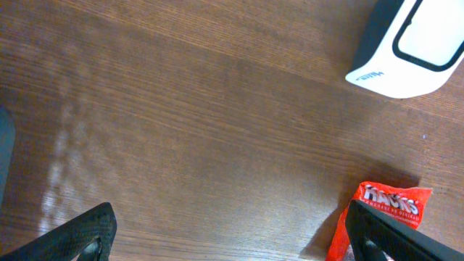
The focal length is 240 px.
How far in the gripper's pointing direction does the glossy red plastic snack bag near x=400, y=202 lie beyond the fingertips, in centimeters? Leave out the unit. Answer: 16.1
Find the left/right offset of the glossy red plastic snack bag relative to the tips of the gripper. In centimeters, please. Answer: right: 21.9
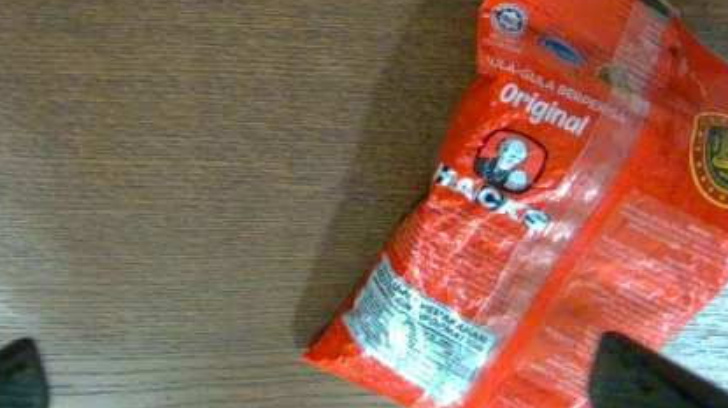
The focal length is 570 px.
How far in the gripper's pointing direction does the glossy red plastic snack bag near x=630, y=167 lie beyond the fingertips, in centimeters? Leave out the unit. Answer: 6.7
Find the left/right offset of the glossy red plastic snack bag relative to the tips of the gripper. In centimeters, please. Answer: right: 8.4
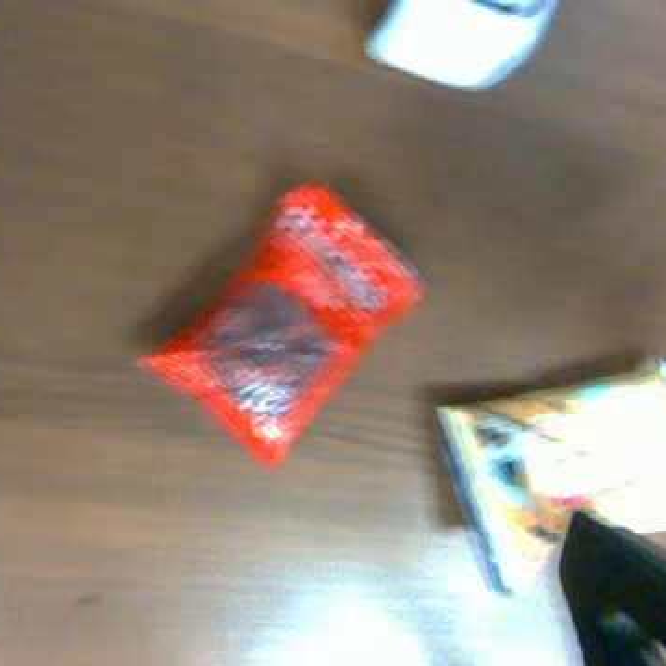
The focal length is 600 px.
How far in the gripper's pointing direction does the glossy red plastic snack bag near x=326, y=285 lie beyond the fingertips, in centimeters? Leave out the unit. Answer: 30.3
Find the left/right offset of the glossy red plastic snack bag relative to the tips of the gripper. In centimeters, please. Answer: right: 3.6
